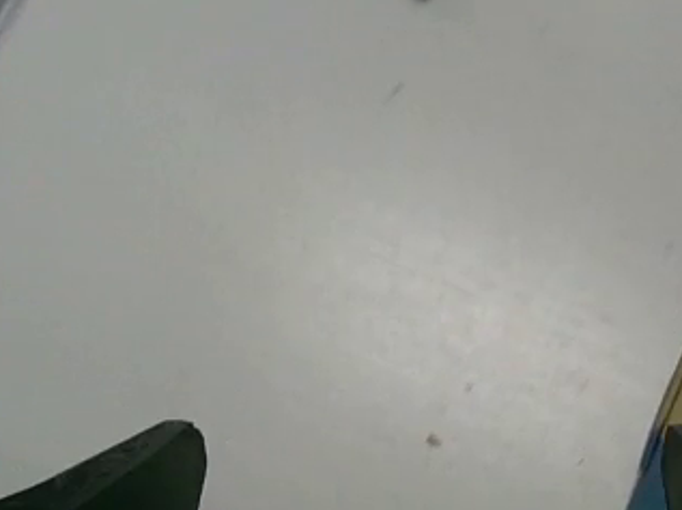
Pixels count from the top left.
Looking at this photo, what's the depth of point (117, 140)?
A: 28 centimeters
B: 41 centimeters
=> B: 41 centimeters
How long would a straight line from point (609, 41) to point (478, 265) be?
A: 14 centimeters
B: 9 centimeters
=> A: 14 centimeters
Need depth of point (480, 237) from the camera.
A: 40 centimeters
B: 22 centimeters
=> A: 40 centimeters
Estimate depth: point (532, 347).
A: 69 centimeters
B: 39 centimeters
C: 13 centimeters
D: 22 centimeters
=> B: 39 centimeters
